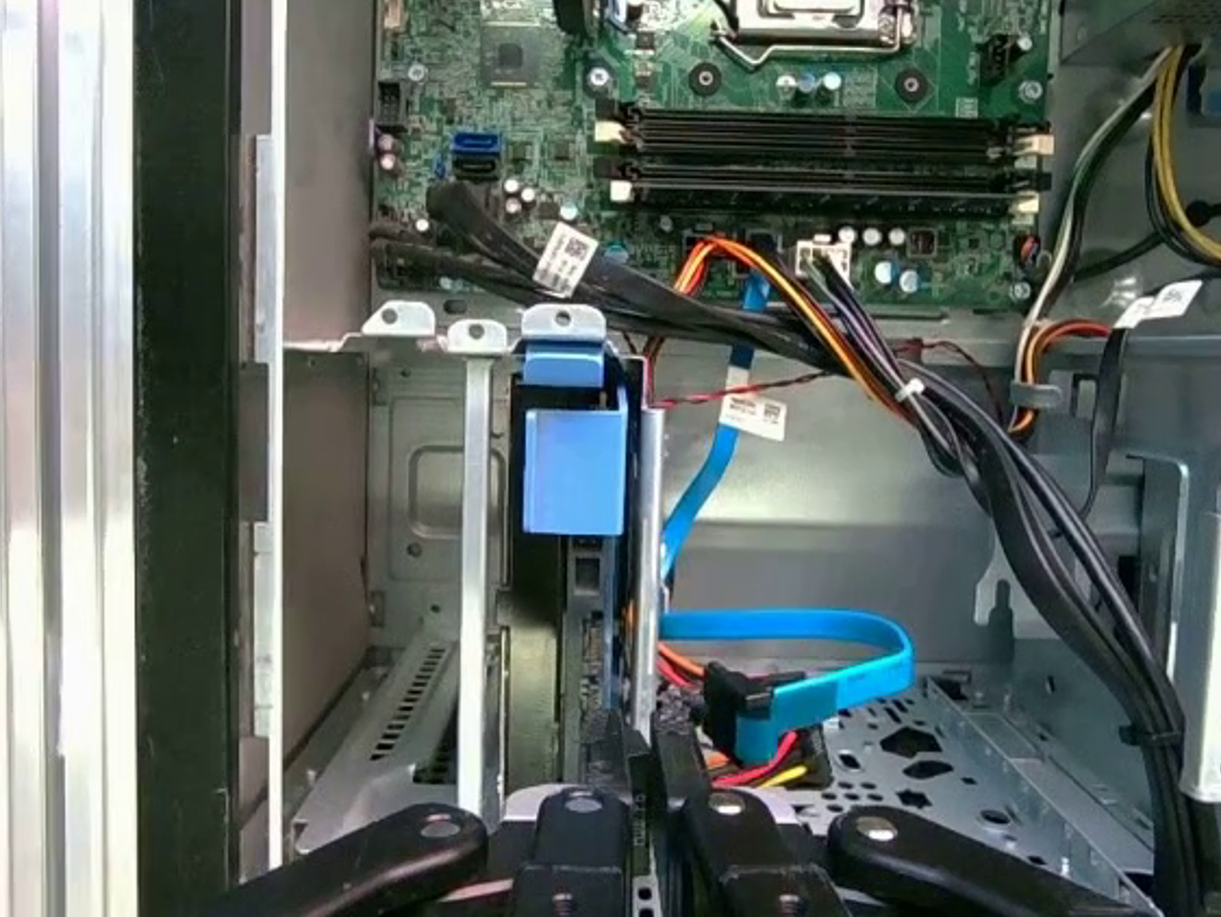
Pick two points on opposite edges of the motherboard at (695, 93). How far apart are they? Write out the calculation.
Real size ≈ 24.0 cm
Edges: (379, 93), (1048, 93)
Size in the image = 1048 - 379 = 669 px
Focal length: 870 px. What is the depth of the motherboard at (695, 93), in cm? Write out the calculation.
Distance from the camera = focal length · real size / size in the image = 870 · 24.0 / 669 = 31.2 cm
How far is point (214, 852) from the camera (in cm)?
16.9
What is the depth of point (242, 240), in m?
0.166
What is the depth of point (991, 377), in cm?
32.2
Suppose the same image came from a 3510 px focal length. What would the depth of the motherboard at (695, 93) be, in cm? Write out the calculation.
Distance from the camera = focal length · real size / size in the image = 3510 · 24.0 / 669 = 125.9 cm
